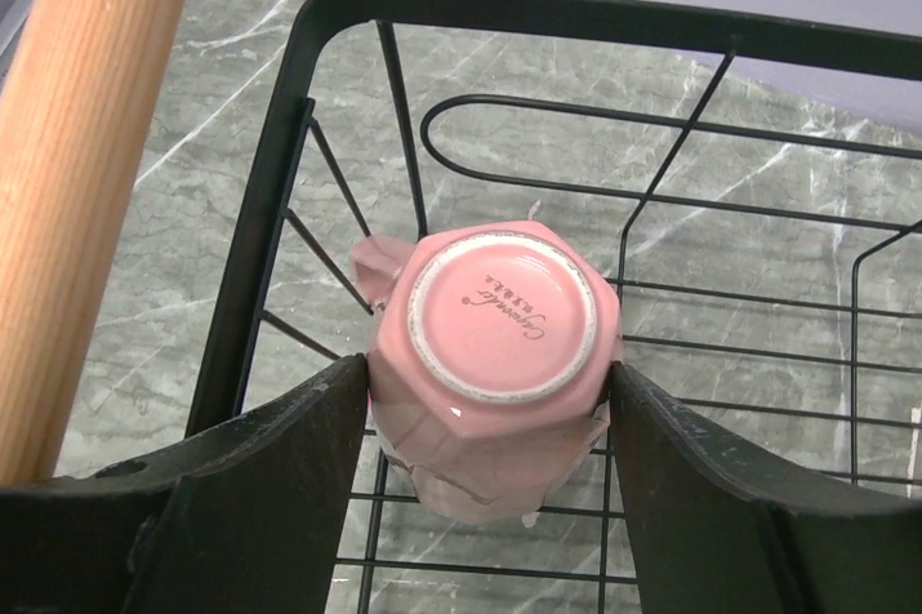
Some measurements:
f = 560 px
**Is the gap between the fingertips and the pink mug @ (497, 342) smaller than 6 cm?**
yes

